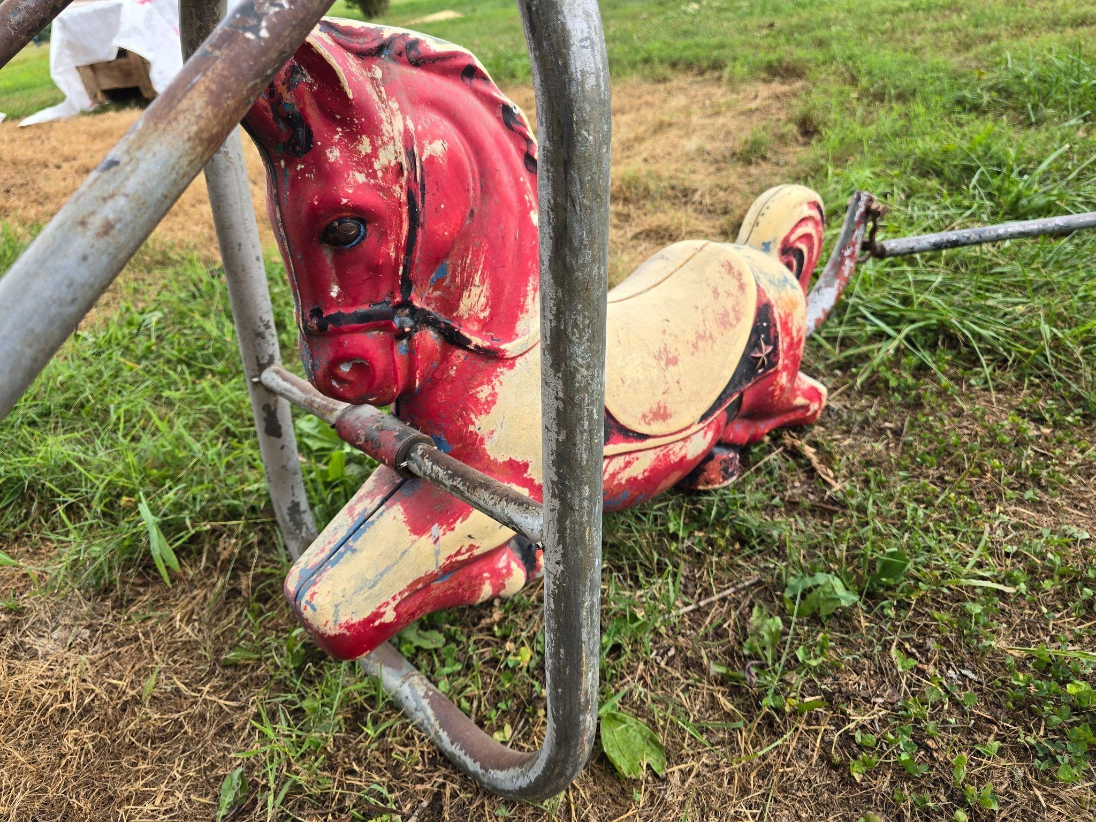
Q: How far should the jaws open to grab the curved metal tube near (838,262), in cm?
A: 3.6 centimetres wide.
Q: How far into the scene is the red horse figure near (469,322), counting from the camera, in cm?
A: Looks like 78.9 centimetres.
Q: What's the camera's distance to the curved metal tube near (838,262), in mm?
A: About 1277 millimetres from the camera.
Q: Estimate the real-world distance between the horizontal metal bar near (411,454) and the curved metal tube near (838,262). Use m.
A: Looks like 0.741 metres.
